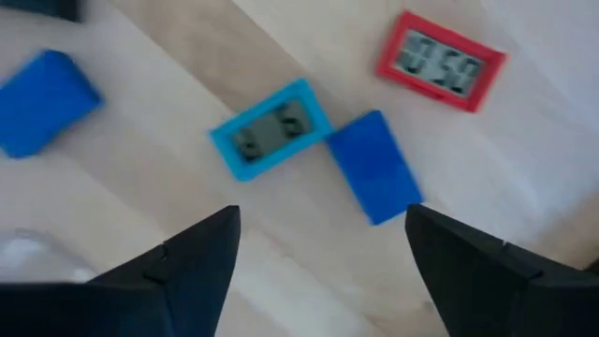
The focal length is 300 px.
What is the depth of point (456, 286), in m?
0.08
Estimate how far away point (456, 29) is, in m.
0.18
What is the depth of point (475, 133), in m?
0.19
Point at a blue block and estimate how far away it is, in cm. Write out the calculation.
Pixel: (362, 145)
Edges: (351, 123), (398, 213)
Size in pixels = sqrt((398 - 351)^2 + (213 - 123)^2) = 102 px
Physical size ≈ 6.4 cm
Distance from the camera = focal length * physical size / size in pixels = 300 * 6.4 / 102 = 18.8 cm
